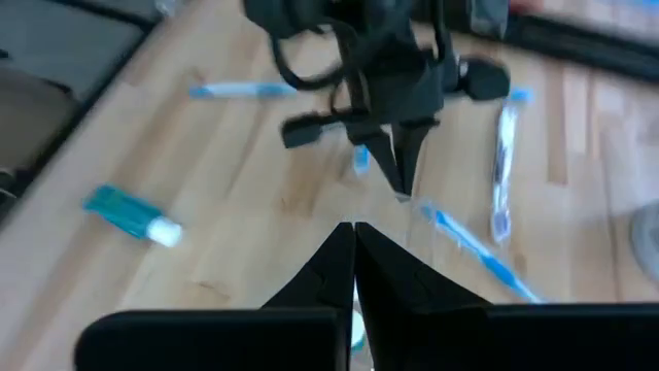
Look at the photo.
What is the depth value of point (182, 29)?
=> 44.2 cm
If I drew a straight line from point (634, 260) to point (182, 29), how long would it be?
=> 59.1 cm
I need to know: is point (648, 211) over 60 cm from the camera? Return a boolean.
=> false
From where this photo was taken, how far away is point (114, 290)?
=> 29.6 cm
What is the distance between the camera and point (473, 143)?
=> 39.2 cm
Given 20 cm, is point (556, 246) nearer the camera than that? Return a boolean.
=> false
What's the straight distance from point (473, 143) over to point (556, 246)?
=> 13.8 cm
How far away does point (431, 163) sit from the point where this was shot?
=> 37.6 cm
